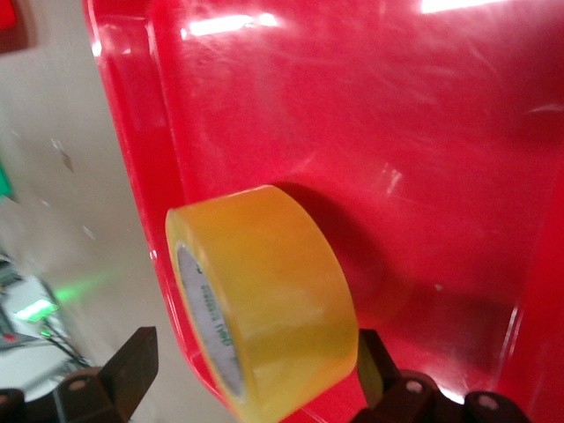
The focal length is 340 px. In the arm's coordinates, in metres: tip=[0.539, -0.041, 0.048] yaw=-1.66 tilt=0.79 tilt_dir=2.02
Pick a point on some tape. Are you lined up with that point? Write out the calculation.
Tape: at (282, 292)
Going straight down, the gripper lands at: (319, 285)
Error right in the image ≈ 0.017 m, after correcting for the viewing angle (in raw pixels, the point is left of the landing spot)
Error up in the image ≈ 0.041 m, after correcting for the viewing angle (in raw pixels, the point is below the landing spot)
Image right, in the arm's axes = (cos(yaw), sin(yaw)) = (cos(-1.66), sin(-1.66)) = (-0.089, -0.996)
Image up, in the arm's axes = (-sin(yaw), cos(yaw)) = (0.996, -0.089)
Move = error right × image right + error up × image up = 0.017 × (-0.089, -0.996) + 0.041 × (0.996, -0.089) = (0.039, -0.021) m
Goal = tip + move = (0.539, -0.041) + (0.039, -0.021) = (0.578, -0.062) m
Length of the move = √(0.039² + (-0.021)²) = 0.044 m
Lined up (within 0.02 m)? 0.044 ≥ 0.02, so no
